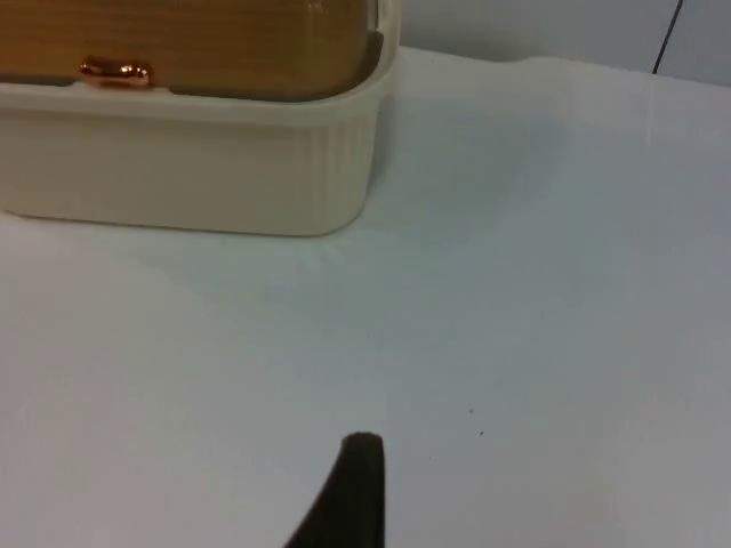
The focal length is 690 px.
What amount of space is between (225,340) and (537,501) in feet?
0.75

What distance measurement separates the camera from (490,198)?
0.59 m

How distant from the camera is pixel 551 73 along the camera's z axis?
724 millimetres

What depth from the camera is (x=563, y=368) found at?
481 millimetres

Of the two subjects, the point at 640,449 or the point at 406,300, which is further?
the point at 406,300

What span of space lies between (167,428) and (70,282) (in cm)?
15.0

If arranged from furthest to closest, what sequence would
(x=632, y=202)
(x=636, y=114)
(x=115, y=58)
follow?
(x=636, y=114)
(x=632, y=202)
(x=115, y=58)

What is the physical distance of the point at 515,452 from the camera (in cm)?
43.7

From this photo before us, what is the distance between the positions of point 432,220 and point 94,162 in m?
0.26

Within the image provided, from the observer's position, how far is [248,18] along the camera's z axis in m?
0.39

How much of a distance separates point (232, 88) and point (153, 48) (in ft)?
0.16

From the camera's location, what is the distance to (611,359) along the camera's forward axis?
0.49 metres

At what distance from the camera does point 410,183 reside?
1.975ft

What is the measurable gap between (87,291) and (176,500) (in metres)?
0.18

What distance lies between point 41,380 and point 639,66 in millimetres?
624

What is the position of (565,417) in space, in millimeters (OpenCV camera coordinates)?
(131, 80, 456)

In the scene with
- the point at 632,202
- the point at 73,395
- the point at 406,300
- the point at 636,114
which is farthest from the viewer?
the point at 636,114

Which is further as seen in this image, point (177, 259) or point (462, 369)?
point (177, 259)

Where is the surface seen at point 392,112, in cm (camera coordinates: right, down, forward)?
(2.7, -17.5, 66.9)

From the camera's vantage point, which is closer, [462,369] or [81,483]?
[81,483]

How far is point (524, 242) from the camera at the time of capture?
0.56 meters

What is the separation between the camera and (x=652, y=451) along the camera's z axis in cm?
44.2

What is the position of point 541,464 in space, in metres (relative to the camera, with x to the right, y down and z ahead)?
(0.110, 0.105, 0.433)
